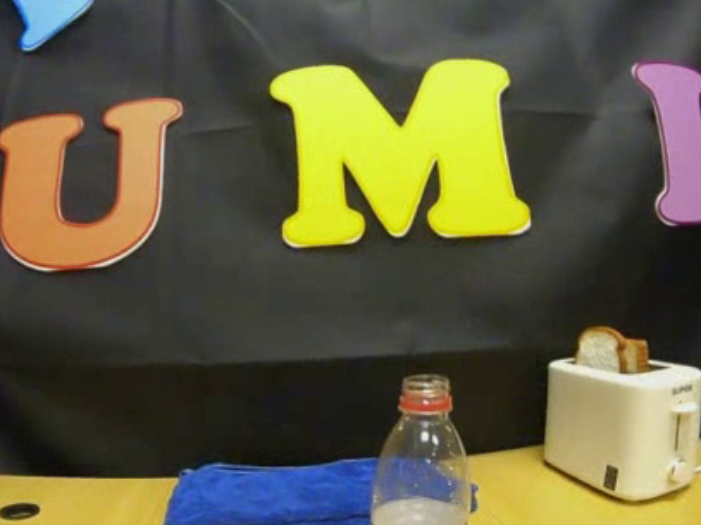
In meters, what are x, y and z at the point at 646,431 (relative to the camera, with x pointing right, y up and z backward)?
(0.307, -0.180, -0.477)

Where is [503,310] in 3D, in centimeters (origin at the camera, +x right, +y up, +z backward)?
(20.2, -6.7, -70.0)

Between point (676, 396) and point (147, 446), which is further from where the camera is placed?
point (147, 446)

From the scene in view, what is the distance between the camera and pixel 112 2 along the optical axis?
79.5 centimetres

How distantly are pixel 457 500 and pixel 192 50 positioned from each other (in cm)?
79.1

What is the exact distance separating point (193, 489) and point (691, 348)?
0.728 meters

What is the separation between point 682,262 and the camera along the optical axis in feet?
2.360

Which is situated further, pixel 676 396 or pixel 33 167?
pixel 33 167

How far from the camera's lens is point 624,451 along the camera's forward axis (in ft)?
1.601

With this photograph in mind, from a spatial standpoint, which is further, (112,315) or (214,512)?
(112,315)

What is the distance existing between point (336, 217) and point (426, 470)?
0.487 metres

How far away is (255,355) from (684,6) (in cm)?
102.5

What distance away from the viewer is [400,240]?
0.713m

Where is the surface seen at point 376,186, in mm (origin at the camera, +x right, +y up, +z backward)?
(35, 114, -723)

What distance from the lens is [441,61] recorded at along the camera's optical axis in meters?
0.762

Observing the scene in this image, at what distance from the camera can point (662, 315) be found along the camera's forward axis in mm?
716

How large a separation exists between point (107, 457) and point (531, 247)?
662mm

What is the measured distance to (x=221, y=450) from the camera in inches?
25.98

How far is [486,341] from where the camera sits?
27.27 inches

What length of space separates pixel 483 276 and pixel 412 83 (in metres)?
0.323

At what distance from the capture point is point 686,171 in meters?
0.713
